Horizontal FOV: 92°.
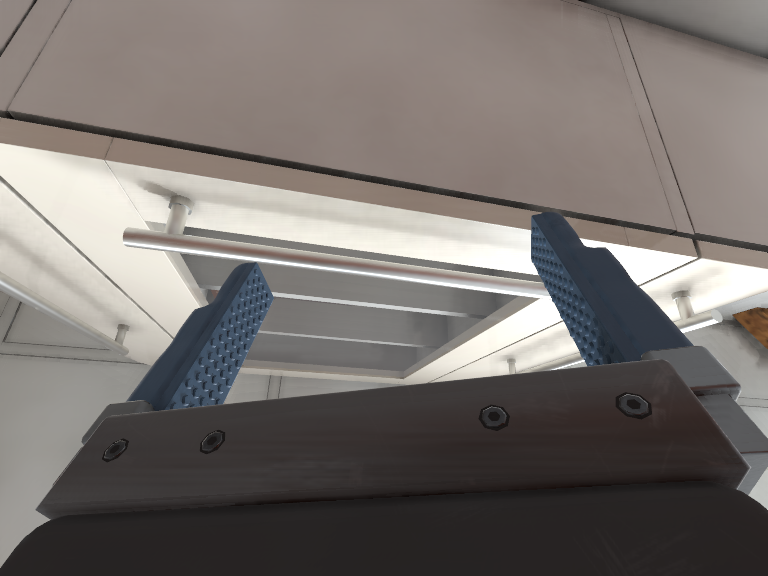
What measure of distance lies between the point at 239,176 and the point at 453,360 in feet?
1.73

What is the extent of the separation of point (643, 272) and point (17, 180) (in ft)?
1.56

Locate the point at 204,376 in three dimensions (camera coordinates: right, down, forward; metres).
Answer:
(-0.055, 0.027, 0.114)

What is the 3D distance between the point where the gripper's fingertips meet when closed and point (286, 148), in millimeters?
143

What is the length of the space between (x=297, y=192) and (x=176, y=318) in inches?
13.79

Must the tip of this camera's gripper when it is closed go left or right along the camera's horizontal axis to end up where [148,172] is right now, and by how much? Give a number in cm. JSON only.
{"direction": "left", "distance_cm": 14.7}

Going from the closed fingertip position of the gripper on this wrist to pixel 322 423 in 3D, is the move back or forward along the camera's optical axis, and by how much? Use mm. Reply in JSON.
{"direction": "back", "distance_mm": 88}

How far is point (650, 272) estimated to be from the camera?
13.00 inches

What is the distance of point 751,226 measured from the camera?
0.33 m

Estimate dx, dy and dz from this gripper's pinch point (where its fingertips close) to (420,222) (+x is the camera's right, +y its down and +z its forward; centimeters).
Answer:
(2.4, -3.6, 11.5)

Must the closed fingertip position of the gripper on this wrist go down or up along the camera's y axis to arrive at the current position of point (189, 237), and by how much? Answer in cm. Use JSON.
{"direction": "up", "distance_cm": 2.1}

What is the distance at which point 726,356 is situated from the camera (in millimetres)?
1298

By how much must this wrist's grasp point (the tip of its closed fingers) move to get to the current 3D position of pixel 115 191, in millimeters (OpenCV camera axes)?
(-180, -52, 92)

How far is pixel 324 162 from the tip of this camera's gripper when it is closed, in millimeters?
129

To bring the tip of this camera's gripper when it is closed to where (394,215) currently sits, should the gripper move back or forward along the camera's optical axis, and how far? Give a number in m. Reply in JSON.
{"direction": "forward", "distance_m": 0.107}

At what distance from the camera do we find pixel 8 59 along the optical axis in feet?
0.75

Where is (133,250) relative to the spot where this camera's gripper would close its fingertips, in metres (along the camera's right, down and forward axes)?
(-0.219, -0.021, 0.167)

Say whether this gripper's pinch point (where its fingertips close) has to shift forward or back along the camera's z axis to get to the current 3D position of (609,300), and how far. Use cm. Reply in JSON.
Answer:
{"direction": "back", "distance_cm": 6.1}

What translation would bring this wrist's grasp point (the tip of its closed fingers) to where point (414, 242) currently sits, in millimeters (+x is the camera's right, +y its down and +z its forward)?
(21, -24, 141)

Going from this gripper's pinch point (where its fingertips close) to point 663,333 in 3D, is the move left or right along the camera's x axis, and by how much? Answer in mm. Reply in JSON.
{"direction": "right", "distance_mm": 59}
